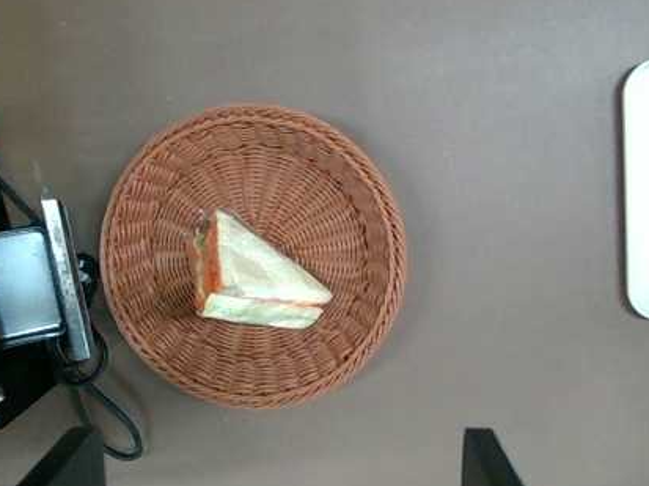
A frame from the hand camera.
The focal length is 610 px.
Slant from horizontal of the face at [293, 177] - 1°
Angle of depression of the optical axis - 82°
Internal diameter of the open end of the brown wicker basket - 27.2 cm
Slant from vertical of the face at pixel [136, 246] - 33°
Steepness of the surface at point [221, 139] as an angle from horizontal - 56°
